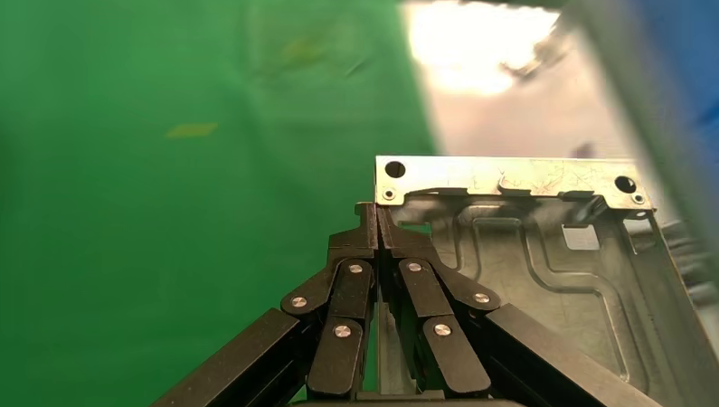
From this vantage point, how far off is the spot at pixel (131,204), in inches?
The camera is 17.2 in from the spot at pixel (131,204).

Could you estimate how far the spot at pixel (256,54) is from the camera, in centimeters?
Close to 56.9 cm.

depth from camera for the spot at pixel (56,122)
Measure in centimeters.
Its depth is about 46.5 cm.

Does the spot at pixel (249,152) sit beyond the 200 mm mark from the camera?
yes

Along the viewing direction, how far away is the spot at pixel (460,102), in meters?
Estimated at 0.617 m.

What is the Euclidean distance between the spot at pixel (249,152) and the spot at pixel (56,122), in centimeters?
Close to 22.7 cm.

